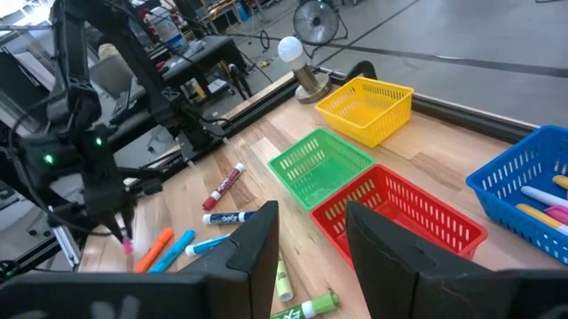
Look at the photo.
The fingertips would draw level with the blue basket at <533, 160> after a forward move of 0.192 m.
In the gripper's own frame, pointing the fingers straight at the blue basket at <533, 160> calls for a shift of 0.257 m to the right and 0.052 m down.
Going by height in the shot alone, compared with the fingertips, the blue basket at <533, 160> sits higher.
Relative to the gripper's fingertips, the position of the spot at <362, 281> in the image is lower.
